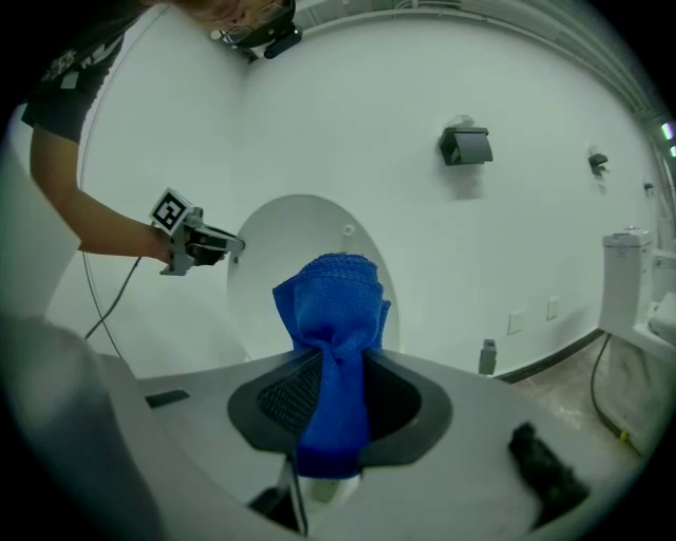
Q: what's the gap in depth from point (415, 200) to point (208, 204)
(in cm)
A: Around 10.5 centimeters.
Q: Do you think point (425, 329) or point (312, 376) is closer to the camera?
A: Point (312, 376).
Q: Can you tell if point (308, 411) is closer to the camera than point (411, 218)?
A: Yes.
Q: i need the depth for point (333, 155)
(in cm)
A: Around 59.0 centimeters.
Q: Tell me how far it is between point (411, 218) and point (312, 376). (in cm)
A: Around 59.2 centimeters.
